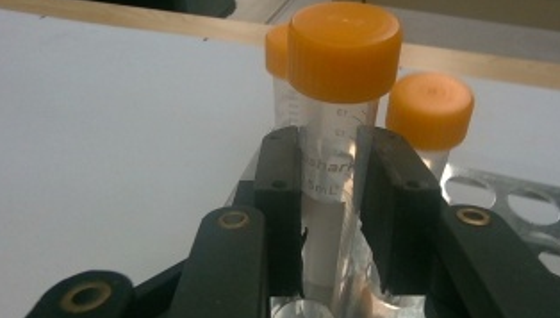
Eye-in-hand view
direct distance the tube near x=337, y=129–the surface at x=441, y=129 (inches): 1.4
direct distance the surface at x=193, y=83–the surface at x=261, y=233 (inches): 11.8
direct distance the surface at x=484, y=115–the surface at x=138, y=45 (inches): 13.2
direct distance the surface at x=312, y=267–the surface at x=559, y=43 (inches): 97.4
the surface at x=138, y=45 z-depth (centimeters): 40.3
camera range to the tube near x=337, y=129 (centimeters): 7.0
